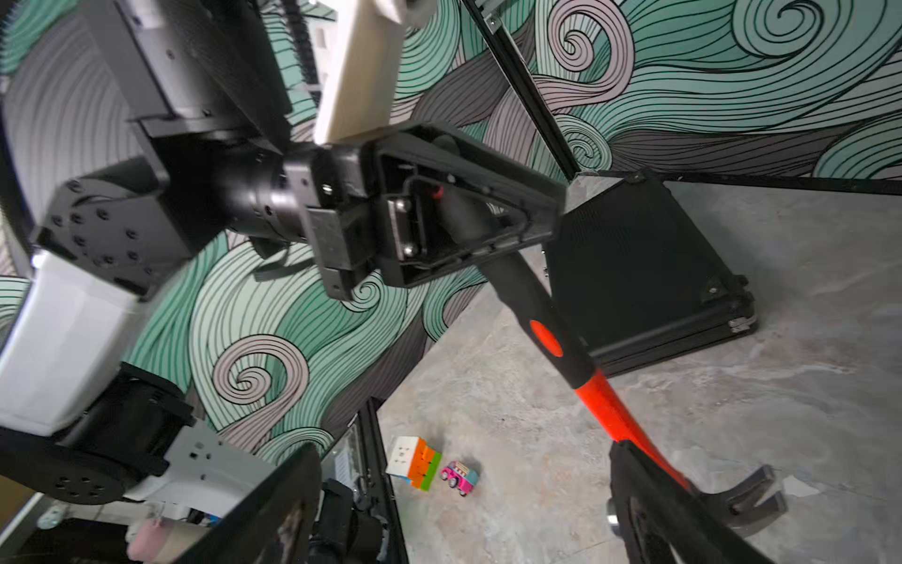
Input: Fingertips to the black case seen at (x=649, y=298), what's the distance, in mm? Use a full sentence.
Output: Distance from the claw tips to the black case seen at (x=649, y=298) is estimated at 384 mm.
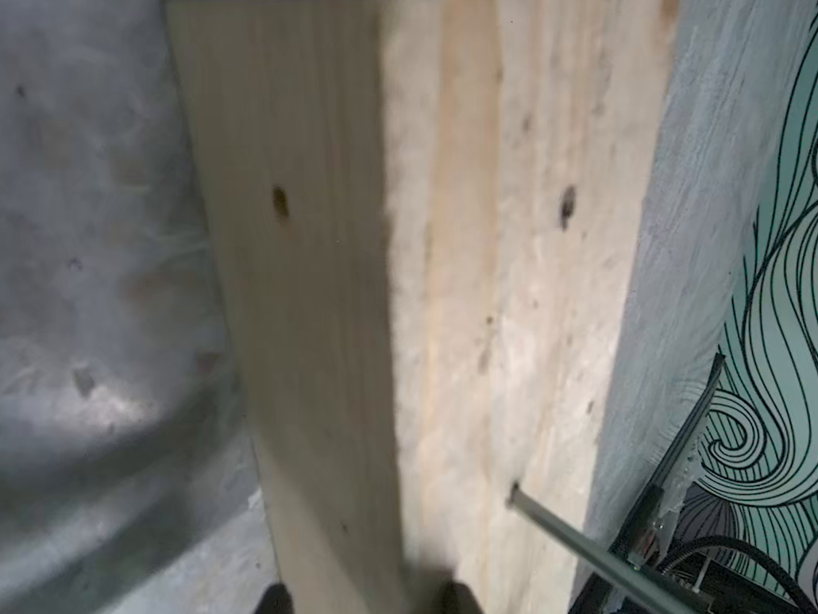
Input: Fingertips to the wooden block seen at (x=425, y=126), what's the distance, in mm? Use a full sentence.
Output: Distance from the claw tips to the wooden block seen at (x=425, y=126) is estimated at 79 mm.
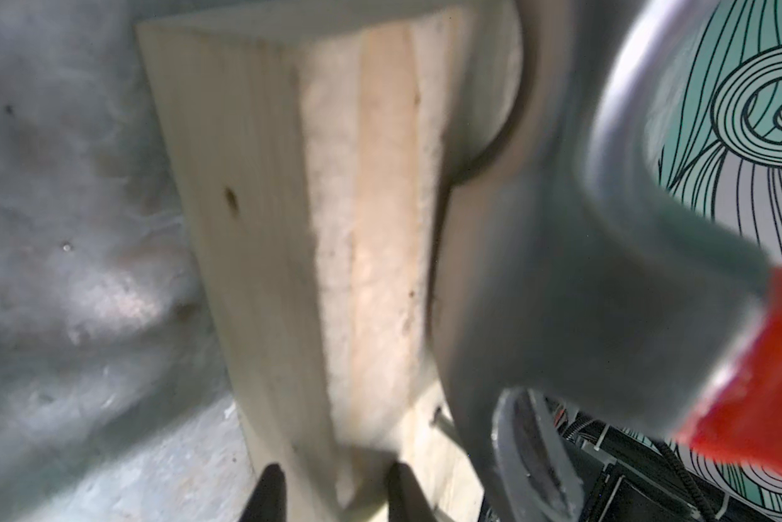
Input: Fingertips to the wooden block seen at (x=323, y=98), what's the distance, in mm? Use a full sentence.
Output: Distance from the claw tips to the wooden block seen at (x=323, y=98) is estimated at 81 mm.
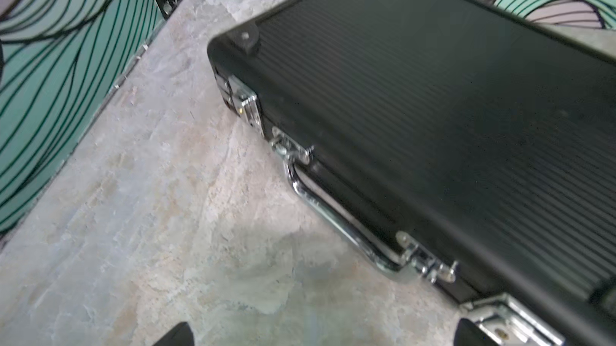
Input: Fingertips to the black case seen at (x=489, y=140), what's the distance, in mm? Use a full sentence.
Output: Distance from the claw tips to the black case seen at (x=489, y=140) is estimated at 140 mm.
